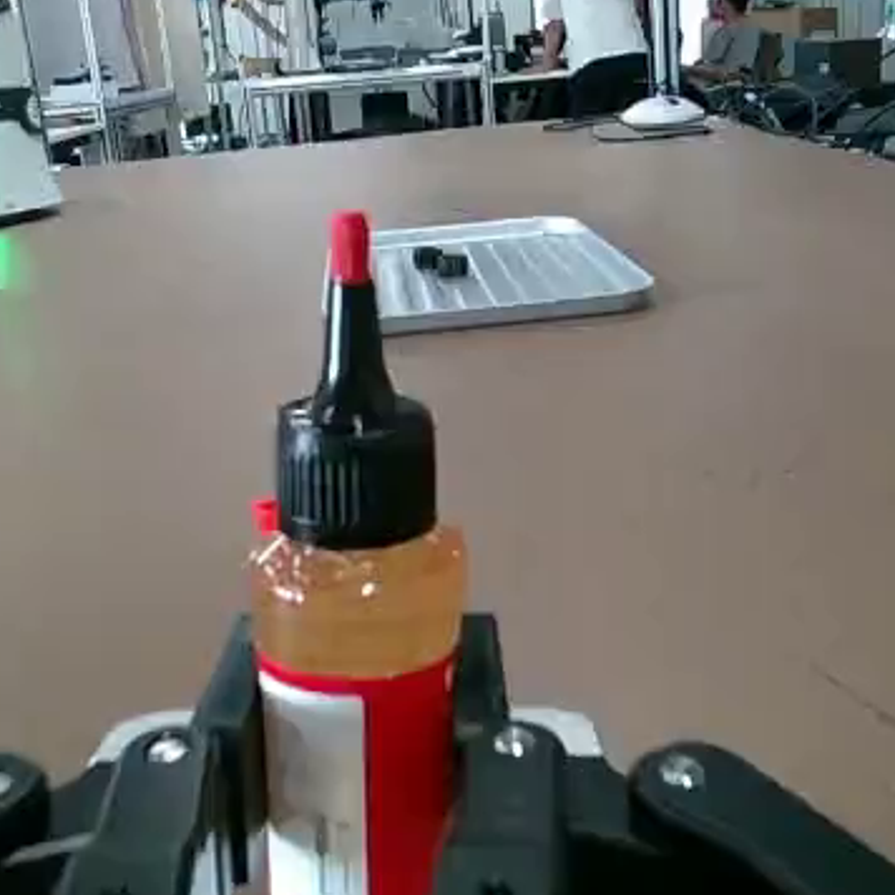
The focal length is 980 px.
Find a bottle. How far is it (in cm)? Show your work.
Position in the image: (358, 579)
Edges: (252, 563), (463, 563)
Size in the image = 463 − 252 = 211 px
Actual size ≈ 2.8 cm
Depth = focal length × actual size ÷ size in the image = 980 × 2.8 ÷ 211 = 13.0 cm
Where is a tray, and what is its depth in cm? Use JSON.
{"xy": [541, 270], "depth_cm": 65.4}
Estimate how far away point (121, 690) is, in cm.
26.3
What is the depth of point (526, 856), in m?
0.08
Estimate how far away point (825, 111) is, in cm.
139.0
